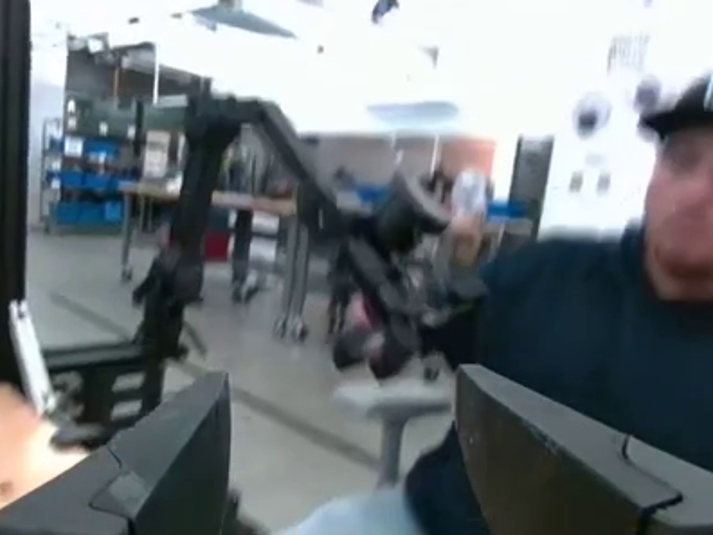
Could you estimate how much farther pixel (98,58) is from the camera than pixel (559,33)?

about 112 centimetres

Pixel (447,143) and pixel (580,440): distance?

about 480 centimetres

Need the closer of pixel (137,60) and pixel (517,9) to the camera.

pixel (517,9)

how much further back is pixel (447,143) compared to pixel (580,440)

about 465 centimetres

